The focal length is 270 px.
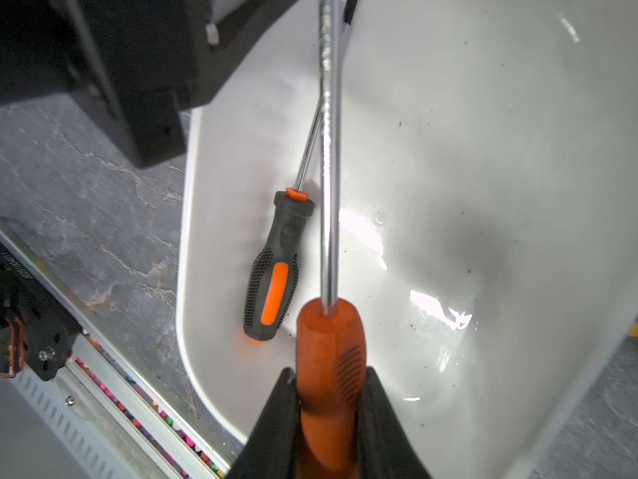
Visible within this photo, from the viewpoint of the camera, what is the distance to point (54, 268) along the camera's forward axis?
0.273 m

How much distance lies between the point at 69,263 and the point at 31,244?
0.056 m

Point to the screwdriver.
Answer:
[329,327]

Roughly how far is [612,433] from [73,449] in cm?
44.9

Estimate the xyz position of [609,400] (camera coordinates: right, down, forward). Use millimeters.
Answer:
(165, 85, 151)

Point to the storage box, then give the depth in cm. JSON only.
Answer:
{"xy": [498, 145], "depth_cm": 14.8}

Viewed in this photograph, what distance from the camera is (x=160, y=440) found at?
0.254 meters

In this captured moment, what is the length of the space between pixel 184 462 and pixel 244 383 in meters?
0.156

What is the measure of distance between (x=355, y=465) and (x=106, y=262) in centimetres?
27.3

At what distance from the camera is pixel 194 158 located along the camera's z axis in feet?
0.416

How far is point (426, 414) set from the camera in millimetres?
179

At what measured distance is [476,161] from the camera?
0.498 ft

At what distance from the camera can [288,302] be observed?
17.6 cm

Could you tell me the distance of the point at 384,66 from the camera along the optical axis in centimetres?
15.9

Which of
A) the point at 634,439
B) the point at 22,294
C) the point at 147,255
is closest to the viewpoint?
the point at 634,439

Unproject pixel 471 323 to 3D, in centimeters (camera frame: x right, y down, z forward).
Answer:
(9.3, 4.8, 16.4)

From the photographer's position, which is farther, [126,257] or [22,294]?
[22,294]

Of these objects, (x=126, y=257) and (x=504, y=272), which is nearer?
(x=504, y=272)

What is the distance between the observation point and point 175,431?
250 mm
